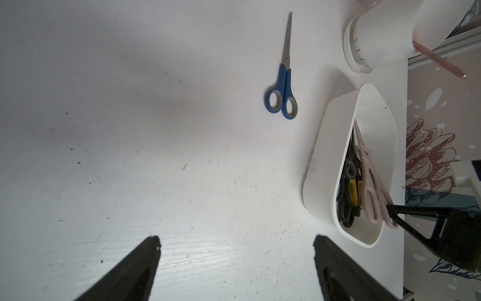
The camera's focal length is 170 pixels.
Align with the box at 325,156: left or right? right
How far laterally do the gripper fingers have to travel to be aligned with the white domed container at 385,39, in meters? right 0.271 m
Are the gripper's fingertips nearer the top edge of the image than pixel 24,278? yes
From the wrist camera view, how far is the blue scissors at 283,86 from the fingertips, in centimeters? 23.5 cm
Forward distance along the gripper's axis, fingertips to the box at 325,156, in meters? 0.176 m
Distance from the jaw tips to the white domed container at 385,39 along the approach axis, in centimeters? 29.4 cm
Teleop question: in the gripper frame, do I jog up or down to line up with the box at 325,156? down
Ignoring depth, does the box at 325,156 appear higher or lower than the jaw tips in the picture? higher
